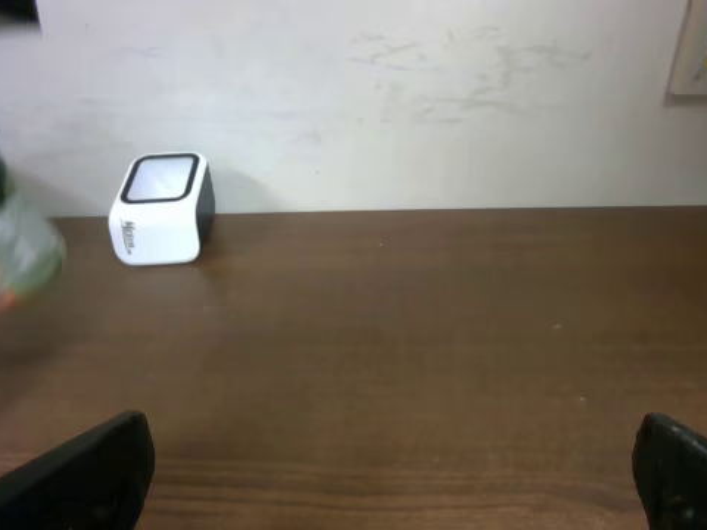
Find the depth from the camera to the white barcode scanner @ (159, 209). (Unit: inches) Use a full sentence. The range from the camera to the white barcode scanner @ (159, 209) is 20.1 in.
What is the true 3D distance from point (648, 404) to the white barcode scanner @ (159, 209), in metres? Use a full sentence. Between point (648, 404) and the white barcode scanner @ (159, 209), the distance is 0.473 m.
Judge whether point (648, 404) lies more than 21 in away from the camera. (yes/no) No
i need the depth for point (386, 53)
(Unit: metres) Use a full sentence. Relative to the camera, point (386, 53) sits at a depth of 0.533 m.
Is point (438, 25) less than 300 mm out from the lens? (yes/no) No
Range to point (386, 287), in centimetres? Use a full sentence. Point (386, 287) is at a depth of 46.2 cm.
